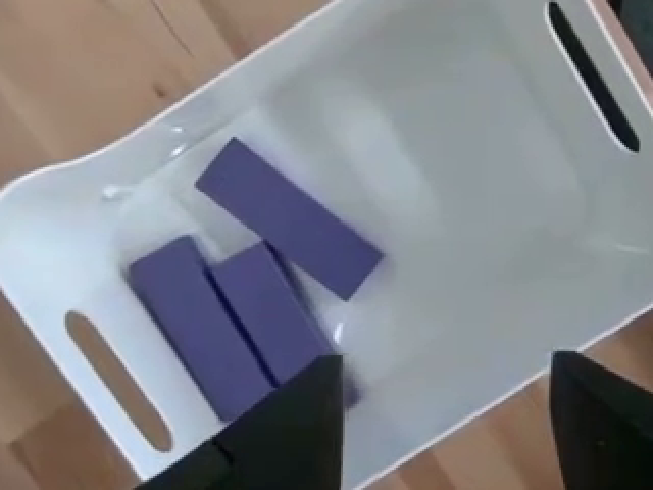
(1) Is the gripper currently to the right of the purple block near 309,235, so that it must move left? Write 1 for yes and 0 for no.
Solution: 1
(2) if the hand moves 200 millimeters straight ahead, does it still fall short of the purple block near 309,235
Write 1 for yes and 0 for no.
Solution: 0
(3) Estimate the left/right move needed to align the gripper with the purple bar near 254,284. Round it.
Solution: 7 centimeters to the left, roughly.
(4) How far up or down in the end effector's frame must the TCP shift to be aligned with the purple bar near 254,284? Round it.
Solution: Go 4 centimeters down.
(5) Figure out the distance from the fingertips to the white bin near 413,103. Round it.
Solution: I'd put it at 18 centimeters.
